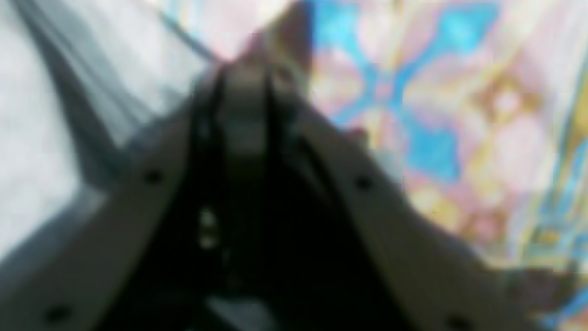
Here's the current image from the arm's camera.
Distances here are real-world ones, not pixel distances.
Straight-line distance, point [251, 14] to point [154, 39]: 24 millimetres.
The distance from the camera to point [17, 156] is 128 millimetres.
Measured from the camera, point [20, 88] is 123 millimetres away.
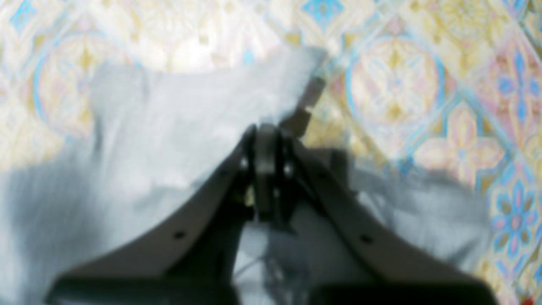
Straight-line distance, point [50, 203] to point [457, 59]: 351 millimetres.
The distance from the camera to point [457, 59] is 195 millimetres.
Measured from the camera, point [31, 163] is 175 millimetres away.
